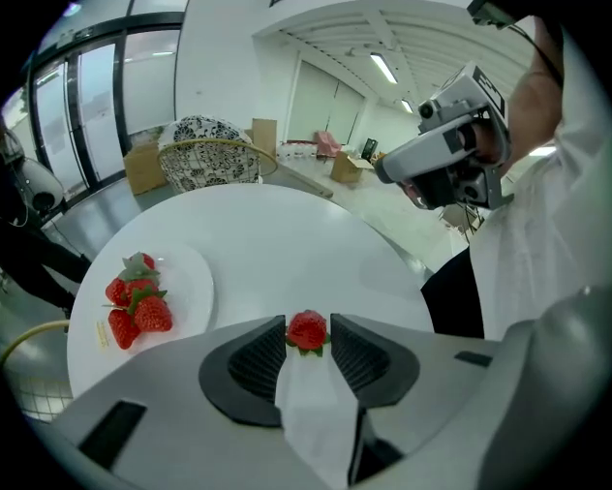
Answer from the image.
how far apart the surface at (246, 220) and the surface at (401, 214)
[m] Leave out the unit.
3.092

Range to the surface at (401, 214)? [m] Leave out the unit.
2.539

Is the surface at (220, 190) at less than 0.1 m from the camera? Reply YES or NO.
NO

